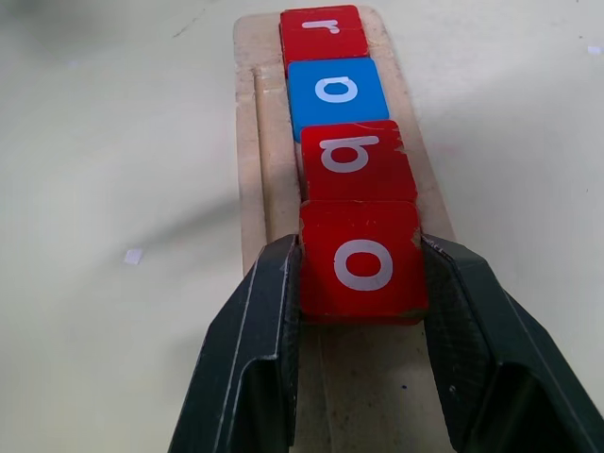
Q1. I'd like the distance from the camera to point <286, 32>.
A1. 15.0 cm

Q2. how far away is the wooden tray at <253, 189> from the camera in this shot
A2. 12.2 cm

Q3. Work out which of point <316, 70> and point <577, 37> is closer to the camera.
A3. Point <316, 70>

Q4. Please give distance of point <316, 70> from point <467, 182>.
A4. 6.7 cm

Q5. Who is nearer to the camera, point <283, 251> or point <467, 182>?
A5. Point <283, 251>

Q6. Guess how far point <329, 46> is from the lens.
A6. 14.4 cm

